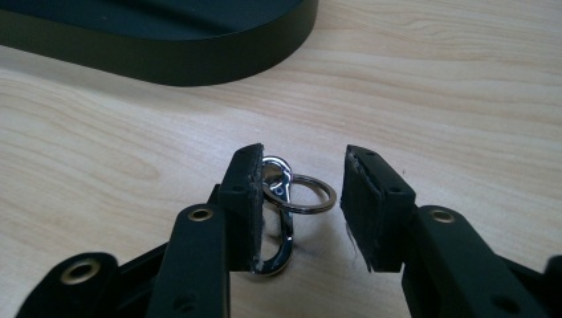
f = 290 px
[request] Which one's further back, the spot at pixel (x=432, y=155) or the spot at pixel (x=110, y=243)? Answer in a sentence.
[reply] I think the spot at pixel (x=432, y=155).
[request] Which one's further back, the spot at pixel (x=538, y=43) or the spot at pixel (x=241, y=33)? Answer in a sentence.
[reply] I think the spot at pixel (x=538, y=43).
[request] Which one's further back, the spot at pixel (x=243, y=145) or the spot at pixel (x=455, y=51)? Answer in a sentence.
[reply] I think the spot at pixel (x=455, y=51).
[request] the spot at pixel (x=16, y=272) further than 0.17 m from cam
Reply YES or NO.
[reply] NO.
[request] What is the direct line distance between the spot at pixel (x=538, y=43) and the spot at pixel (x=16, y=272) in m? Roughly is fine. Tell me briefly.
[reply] Estimated: 0.29 m.
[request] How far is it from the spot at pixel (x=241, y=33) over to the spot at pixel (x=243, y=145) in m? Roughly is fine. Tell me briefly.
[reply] Straight line: 0.05 m.
